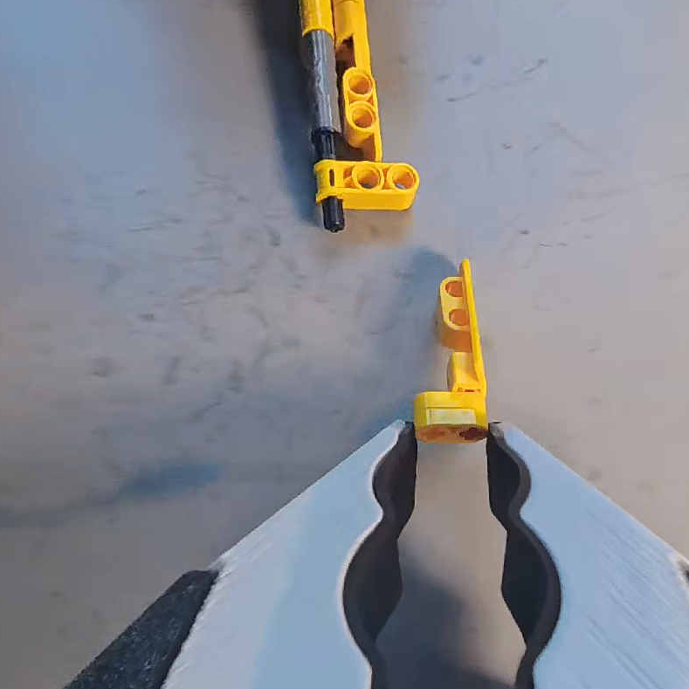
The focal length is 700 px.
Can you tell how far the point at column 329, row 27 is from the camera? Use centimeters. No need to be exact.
19cm from the camera.

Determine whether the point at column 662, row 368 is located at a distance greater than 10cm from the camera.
yes

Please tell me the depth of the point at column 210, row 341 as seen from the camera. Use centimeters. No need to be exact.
Roughly 17cm.

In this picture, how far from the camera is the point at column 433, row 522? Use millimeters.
That's 148mm.

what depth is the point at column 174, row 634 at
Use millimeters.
Roughly 83mm.

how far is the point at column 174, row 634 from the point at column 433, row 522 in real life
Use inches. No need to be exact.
Around 3in.

